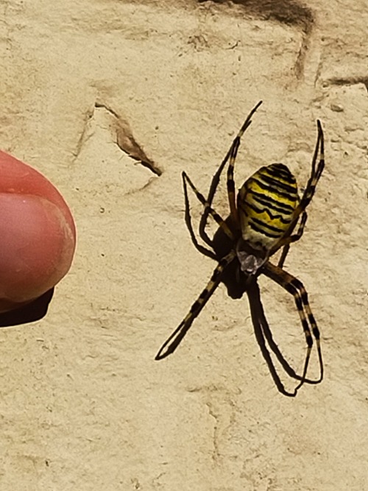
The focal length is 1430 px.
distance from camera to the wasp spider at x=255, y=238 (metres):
0.171
